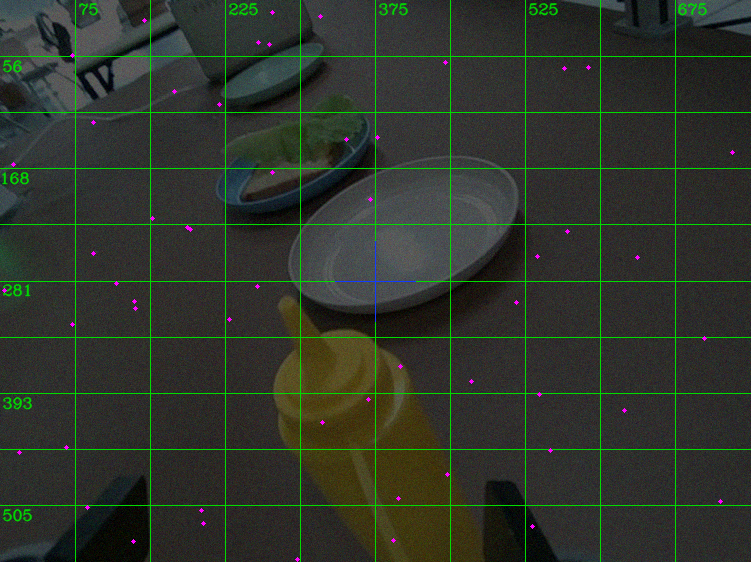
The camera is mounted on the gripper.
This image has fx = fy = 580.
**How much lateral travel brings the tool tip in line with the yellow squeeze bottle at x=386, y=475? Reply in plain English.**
The horizontal offset in the image from the tool tip to the yellow squeeze bottle at x=386, y=475 is 20 mm right.

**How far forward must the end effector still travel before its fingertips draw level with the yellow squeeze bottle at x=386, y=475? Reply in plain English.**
In the pointing direction, the distance still to close between the jaws and the yellow squeeze bottle at x=386, y=475 is 23 mm.

